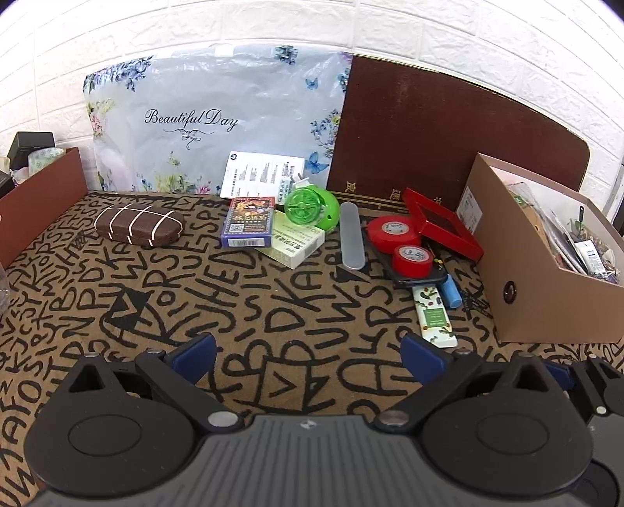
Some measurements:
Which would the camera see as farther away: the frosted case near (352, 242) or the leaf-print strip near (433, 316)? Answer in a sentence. The frosted case lies farther out.
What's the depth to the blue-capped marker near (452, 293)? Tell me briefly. Estimated at 0.301 m.
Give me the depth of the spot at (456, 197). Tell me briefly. 0.430 m or so.
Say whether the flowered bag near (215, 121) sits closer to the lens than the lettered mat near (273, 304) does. nope
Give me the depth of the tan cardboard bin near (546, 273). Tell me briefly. Around 0.200 m.
